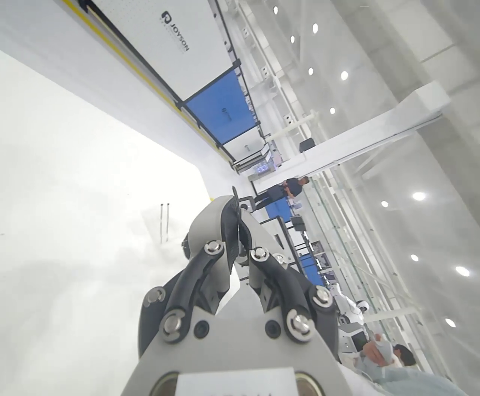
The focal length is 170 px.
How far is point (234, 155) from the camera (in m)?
3.543
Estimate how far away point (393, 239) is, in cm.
365.0
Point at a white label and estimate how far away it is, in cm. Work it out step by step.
Pixel: (269, 381)
Edges: (177, 381), (295, 381)
Apparent size = 295 - 177 = 118 px
True size ≈ 3.2 cm
Depth = focal length * true size / apparent size = 170 * 3.2 / 118 = 4.6 cm
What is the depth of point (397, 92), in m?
2.642
